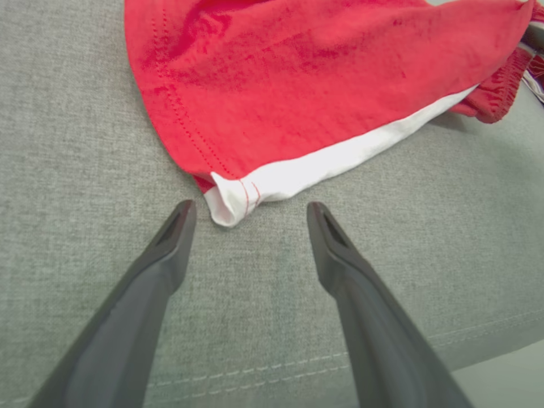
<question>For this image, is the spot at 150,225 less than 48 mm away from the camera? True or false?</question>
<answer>False</answer>
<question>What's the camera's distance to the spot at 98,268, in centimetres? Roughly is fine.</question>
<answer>9 cm</answer>
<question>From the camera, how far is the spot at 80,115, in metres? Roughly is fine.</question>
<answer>0.10 m</answer>
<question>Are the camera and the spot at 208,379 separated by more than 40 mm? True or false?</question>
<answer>True</answer>
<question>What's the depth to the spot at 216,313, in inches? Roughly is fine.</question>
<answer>4 in</answer>
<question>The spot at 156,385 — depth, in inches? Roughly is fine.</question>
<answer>3 in</answer>
